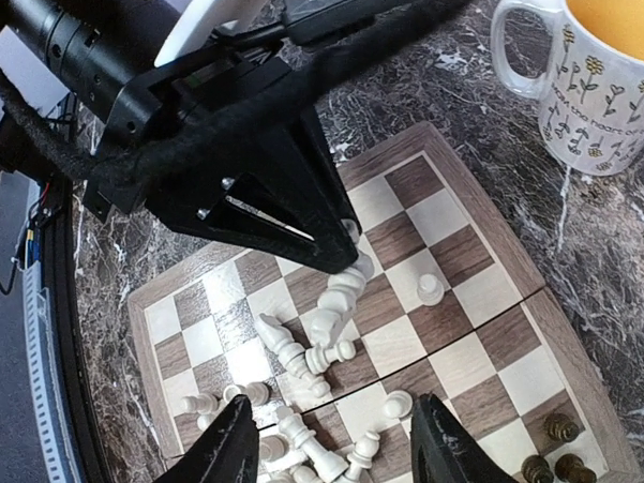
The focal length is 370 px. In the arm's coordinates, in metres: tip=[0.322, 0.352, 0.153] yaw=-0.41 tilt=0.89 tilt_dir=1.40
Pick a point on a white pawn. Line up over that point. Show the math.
White pawn: pixel (430, 287)
Going straight down, the gripper lands at: (391, 394)
Gap right in the image ≈ 0.025 m
Gap up in the image ≈ 0.058 m
Image right, in the arm's axes = (cos(yaw), sin(yaw)) = (cos(-0.41), sin(-0.41)) = (0.917, -0.399)
Image up, in the arm's axes = (-sin(yaw), cos(yaw)) = (0.399, 0.917)
Move = gap right × image right + gap up × image up = 0.025 × (0.917, -0.399) + 0.058 × (0.399, 0.917) = (0.046, 0.043) m
New position = tip + move = (0.322, 0.352) + (0.046, 0.043) = (0.368, 0.395) m
Length of the move = √(0.046² + 0.043²) = 0.063 m
Lined up before the move (within 0.02 m)? 0.063 ≥ 0.02, so no
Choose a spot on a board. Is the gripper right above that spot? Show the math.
Board: pixel (477, 349)
Going straight down, the gripper lands at: (391, 394)
Gap right in the image ≈ 0.049 m
Gap up in the image ≈ 0.022 m
Image right, in the arm's axes = (cos(yaw), sin(yaw)) = (cos(-0.41), sin(-0.41)) = (0.917, -0.399)
Image up, in the arm's axes = (-sin(yaw), cos(yaw)) = (0.399, 0.917)
Move = gap right × image right + gap up × image up = 0.049 × (0.917, -0.399) + 0.022 × (0.399, 0.917) = (0.054, 0.001) m
New position = tip + move = (0.322, 0.352) + (0.054, 0.001) = (0.376, 0.353) m
Length of the move = √(0.054² + 0.001²) = 0.054 m
Lined up (within 0.02 m)? 0.054 ≥ 0.02, so no
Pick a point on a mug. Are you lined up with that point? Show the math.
Mug: pixel (613, 78)
Going straight down, the gripper lands at: (391, 394)
Gap right in the image ≈ 0.139 m
Gap up in the image ≈ 0.136 m
Image right, in the arm's axes = (cos(yaw), sin(yaw)) = (cos(-0.41), sin(-0.41)) = (0.917, -0.399)
Image up, in the arm's axes = (-sin(yaw), cos(yaw)) = (0.399, 0.917)
Move = gap right × image right + gap up × image up = 0.139 × (0.917, -0.399) + 0.136 × (0.399, 0.917) = (0.182, 0.069) m
New position = tip + move = (0.322, 0.352) + (0.182, 0.069) = (0.504, 0.421) m
Length of the move = √(0.182² + 0.069²) = 0.195 m
Lined up (within 0.02 m)? 0.195 ≥ 0.02, so no
